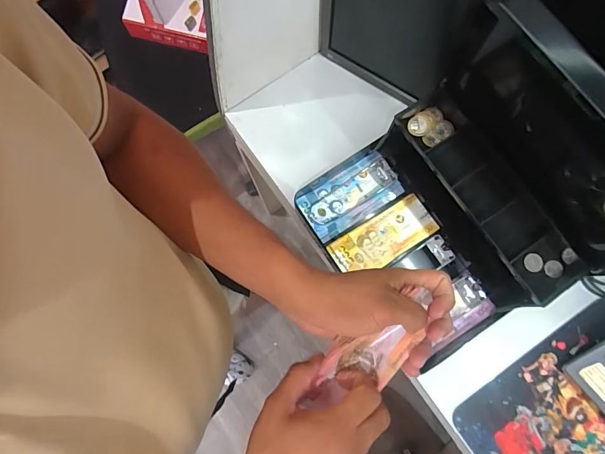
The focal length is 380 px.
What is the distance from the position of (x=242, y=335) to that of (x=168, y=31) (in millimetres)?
957

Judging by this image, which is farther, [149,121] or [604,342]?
[604,342]

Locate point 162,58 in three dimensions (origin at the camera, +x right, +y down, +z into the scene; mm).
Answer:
(-435, -522, 1178)

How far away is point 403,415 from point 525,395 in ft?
2.620

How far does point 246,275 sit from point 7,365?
0.683 ft

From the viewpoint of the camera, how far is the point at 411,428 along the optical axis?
121.5 cm

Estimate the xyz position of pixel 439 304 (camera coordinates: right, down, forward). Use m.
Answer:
(0.120, 0.067, 0.332)

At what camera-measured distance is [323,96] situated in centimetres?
63.6

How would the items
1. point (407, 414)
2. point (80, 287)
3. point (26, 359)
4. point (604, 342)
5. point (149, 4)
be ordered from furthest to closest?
point (407, 414) → point (149, 4) → point (604, 342) → point (80, 287) → point (26, 359)

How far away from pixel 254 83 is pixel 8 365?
542 mm

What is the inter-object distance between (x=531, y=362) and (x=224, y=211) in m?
0.488

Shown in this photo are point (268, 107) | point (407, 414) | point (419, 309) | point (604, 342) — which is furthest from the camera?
point (407, 414)

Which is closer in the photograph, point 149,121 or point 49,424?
point 49,424

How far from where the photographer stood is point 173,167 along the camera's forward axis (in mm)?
340

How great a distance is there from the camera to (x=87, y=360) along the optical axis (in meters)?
0.182

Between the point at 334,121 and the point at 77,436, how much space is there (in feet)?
1.822

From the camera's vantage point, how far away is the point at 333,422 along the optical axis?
31.0 cm

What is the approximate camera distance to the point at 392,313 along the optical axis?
0.308 metres

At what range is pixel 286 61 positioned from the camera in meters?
0.606

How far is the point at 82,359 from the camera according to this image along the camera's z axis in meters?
0.179

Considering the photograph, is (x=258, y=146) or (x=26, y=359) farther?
(x=258, y=146)

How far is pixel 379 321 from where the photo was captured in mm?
309

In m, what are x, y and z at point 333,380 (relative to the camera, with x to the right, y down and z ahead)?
(0.030, 0.149, 0.368)
